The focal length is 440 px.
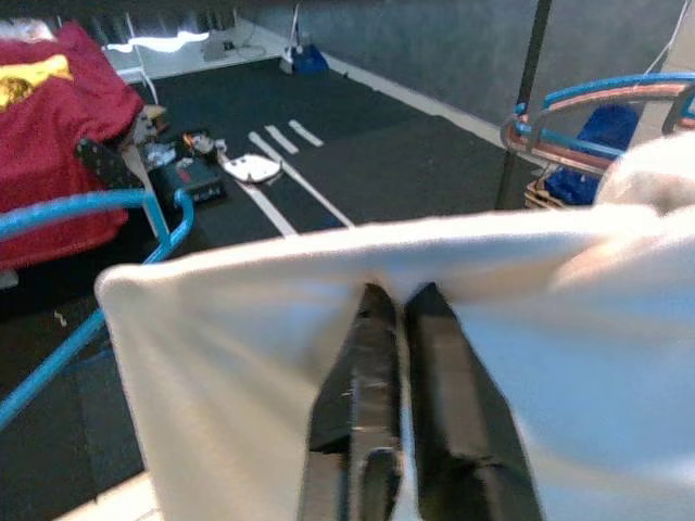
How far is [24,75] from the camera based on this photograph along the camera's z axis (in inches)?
44.36

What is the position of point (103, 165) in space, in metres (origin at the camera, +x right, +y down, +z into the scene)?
(-0.586, -0.222, 1.032)

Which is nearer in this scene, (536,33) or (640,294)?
(640,294)

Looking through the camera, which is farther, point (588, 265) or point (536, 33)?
point (536, 33)

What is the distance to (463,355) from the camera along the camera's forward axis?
7.2cm

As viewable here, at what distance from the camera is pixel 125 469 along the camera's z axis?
0.884m

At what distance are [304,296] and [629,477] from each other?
94 millimetres

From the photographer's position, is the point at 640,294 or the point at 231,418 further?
the point at 231,418

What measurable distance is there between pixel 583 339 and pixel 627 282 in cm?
1.8

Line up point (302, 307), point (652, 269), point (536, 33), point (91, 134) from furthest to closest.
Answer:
point (91, 134)
point (536, 33)
point (302, 307)
point (652, 269)

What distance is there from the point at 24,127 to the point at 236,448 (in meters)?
1.261

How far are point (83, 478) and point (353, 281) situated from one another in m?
1.040

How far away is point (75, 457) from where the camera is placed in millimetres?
899

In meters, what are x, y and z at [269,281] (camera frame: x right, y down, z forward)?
(-0.019, 0.005, 0.100)

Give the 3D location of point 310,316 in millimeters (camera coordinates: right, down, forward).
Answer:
(-10, 13, 103)

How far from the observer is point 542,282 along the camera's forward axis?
3.55 inches

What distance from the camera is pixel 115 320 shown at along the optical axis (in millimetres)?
113

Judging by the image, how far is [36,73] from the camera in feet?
3.713

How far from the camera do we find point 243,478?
12.8 cm

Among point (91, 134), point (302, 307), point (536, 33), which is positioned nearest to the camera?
point (302, 307)

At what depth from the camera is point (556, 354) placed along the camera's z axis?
0.328 ft

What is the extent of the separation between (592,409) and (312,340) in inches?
2.73
